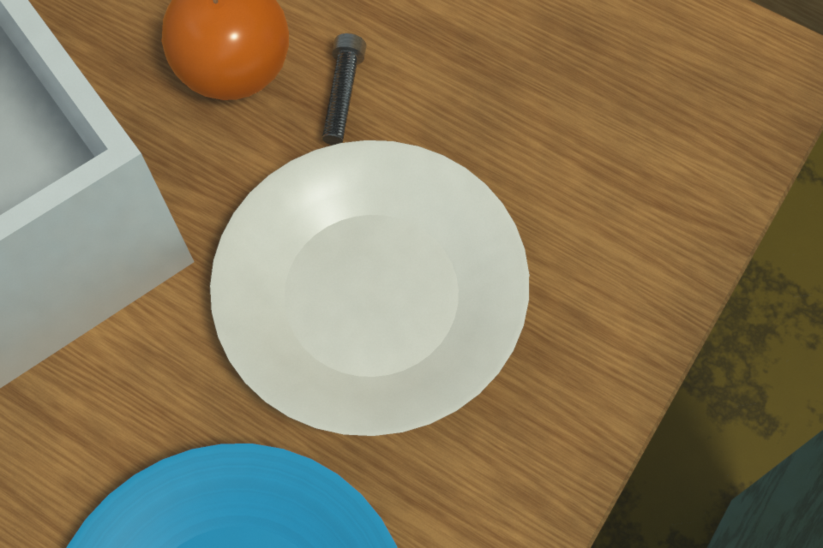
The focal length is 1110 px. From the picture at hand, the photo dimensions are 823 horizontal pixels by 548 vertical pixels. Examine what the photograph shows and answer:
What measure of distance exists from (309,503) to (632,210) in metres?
0.234

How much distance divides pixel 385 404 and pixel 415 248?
9.0 cm

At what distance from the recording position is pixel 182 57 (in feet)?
1.930

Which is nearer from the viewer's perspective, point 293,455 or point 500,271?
point 293,455

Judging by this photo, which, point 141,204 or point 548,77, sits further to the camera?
point 548,77

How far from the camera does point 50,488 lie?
0.549 metres

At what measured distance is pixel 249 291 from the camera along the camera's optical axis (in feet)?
1.882

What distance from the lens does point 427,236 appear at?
1.950 ft

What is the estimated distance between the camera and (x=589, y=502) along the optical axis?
1.781 feet

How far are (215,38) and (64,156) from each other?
0.373ft

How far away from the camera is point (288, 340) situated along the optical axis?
1.872 feet

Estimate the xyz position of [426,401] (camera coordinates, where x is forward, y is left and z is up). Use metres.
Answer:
(0.546, -0.007, -0.063)

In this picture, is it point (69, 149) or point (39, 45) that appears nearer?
point (39, 45)

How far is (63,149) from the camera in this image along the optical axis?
24.36 inches

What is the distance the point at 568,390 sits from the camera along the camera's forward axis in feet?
1.852

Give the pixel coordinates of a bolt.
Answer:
[342, 85]

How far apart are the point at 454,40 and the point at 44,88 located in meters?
0.237

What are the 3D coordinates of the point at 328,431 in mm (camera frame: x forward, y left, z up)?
(535, 40, -76)
